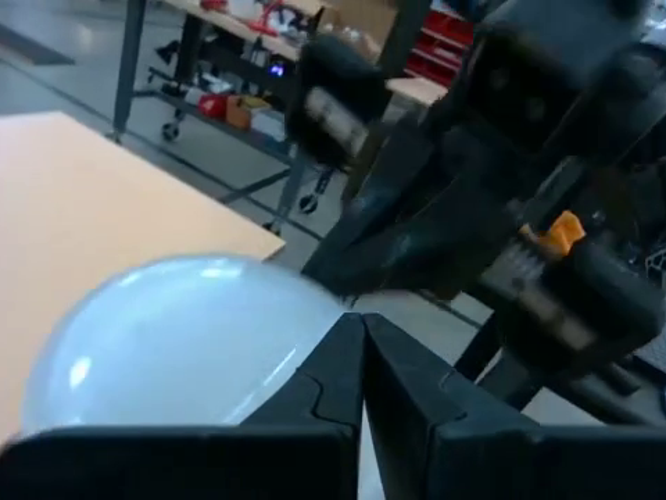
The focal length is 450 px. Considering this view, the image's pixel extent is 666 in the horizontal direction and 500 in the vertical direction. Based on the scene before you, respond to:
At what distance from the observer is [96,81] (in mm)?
3090

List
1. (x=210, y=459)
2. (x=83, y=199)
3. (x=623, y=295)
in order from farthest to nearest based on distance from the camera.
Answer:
1. (x=83, y=199)
2. (x=623, y=295)
3. (x=210, y=459)

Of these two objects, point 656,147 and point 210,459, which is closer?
point 210,459

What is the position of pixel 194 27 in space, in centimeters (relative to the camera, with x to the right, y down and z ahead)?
(-80.6, -129.8, 259.2)

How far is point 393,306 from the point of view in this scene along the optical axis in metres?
2.19

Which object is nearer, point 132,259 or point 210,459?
point 210,459

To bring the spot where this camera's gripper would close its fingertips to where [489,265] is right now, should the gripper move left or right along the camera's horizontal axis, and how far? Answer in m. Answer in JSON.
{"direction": "right", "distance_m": 0.049}

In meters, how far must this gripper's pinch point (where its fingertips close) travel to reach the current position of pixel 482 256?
0.07

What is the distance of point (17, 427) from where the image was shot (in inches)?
19.16

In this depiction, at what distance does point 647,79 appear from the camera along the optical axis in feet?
0.46

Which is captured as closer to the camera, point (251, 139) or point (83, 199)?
point (83, 199)

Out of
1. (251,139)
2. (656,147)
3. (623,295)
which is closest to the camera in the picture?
(623,295)

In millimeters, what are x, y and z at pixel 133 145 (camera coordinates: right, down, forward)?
(-1164, -612, 2589)

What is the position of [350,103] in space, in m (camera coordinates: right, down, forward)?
(0.008, -0.067, 0.207)

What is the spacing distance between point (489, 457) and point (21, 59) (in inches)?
148.03

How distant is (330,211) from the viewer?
9.364 feet

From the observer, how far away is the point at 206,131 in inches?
124.10

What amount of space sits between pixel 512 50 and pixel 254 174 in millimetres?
2807

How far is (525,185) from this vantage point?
0.17m

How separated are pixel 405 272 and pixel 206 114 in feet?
8.36

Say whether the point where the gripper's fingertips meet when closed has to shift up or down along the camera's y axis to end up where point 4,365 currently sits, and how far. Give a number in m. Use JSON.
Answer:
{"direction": "down", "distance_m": 0.123}

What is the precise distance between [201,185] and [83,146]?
148.7 centimetres

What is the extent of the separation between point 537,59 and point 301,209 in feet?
8.40

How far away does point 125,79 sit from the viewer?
2420mm

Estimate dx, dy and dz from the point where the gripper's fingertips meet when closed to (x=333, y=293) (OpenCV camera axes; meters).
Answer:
(-0.007, -0.005, 0.041)

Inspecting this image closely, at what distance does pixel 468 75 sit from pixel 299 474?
0.16 meters

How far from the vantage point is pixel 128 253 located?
788 millimetres
